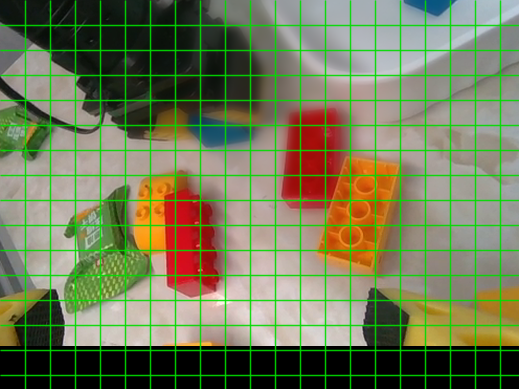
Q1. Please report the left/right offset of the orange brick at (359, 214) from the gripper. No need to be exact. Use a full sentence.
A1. The sideways correction needed to align the end effector with the orange brick at (359, 214) is 85 mm to the right.

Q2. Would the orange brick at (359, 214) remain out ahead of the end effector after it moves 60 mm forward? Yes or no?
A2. yes

